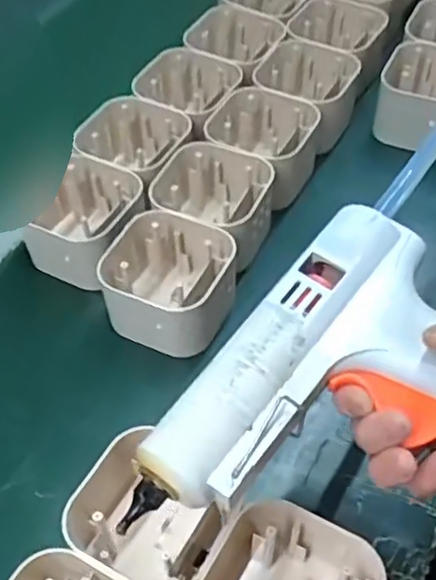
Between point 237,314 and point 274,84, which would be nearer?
point 237,314

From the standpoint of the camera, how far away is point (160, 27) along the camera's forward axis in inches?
34.67

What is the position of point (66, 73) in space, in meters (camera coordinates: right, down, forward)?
(-0.208, -0.293, 0.933)

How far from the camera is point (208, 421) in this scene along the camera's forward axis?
27.0cm

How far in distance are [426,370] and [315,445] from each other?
17.8 cm

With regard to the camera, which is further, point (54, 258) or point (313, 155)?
point (313, 155)

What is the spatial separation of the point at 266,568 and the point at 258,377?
179 millimetres

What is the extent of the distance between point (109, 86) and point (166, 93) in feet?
1.044

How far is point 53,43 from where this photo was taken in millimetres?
913

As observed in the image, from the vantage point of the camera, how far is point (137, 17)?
87.6 cm

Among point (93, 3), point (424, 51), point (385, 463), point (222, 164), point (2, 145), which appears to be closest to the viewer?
point (385, 463)

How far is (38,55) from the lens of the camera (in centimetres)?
91.8

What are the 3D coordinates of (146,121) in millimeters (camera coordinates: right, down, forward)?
(-65, -151, 616)

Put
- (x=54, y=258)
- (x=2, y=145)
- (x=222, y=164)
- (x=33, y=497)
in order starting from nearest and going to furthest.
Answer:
1. (x=33, y=497)
2. (x=54, y=258)
3. (x=222, y=164)
4. (x=2, y=145)

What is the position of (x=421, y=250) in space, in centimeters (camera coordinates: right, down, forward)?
(9.9, -1.8, 32.0)

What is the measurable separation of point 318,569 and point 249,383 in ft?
0.585

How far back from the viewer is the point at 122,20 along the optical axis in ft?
2.895

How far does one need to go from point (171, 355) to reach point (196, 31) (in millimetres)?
344

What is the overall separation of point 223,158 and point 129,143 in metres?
0.099

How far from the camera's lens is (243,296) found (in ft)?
1.857

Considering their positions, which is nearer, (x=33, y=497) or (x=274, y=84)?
(x=33, y=497)

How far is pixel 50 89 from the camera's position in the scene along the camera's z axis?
944 millimetres

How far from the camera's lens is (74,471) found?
441 millimetres
